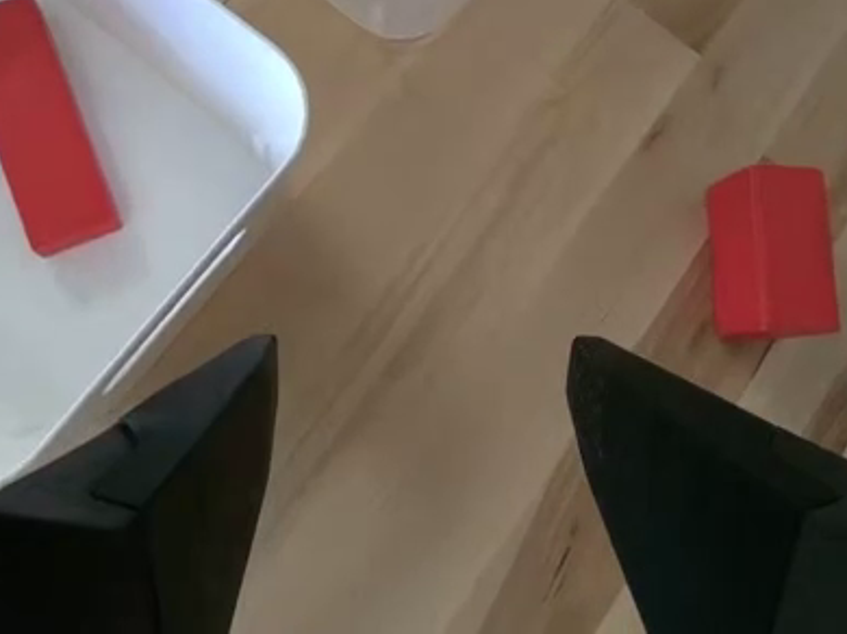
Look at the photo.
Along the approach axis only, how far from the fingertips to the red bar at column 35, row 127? 0.145 m
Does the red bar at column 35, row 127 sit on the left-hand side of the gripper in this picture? yes
